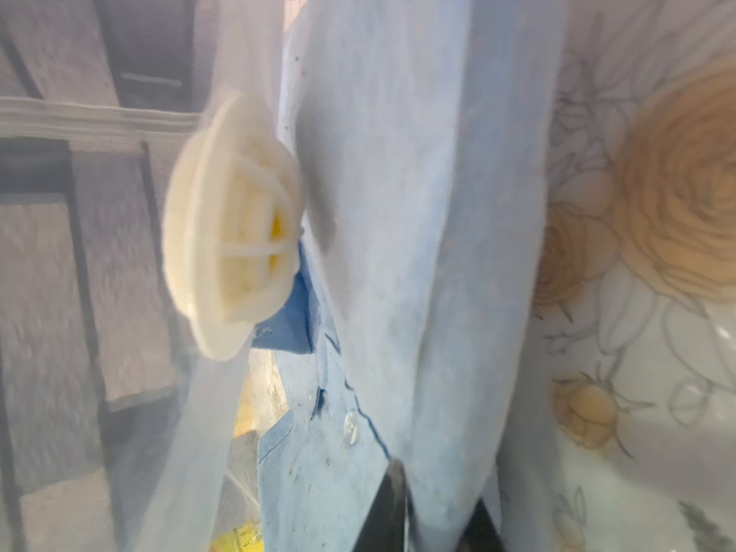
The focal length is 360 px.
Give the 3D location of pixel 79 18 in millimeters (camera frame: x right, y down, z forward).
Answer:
(-313, -265, 442)

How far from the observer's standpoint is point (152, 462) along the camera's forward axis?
0.572 metres

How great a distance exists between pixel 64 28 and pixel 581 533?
627 millimetres

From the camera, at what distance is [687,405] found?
0.063m

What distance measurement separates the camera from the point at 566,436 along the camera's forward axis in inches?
3.49

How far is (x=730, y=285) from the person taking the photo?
0.055 meters

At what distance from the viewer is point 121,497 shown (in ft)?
1.824

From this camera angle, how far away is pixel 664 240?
0.206ft

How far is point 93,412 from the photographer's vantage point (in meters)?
0.551

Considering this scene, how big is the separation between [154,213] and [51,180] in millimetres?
122

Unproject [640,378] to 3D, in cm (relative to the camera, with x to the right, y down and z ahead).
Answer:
(6.0, 2.1, 7.0)

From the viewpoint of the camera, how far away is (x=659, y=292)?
6.5cm

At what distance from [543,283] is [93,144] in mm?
693

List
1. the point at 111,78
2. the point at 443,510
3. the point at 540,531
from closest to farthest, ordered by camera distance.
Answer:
the point at 443,510
the point at 540,531
the point at 111,78

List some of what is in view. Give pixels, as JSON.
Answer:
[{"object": "round white valve cap", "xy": [232, 219]}]

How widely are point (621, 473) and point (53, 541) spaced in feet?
2.307

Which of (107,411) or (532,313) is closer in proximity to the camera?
(532,313)

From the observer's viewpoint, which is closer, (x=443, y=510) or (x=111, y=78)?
(x=443, y=510)
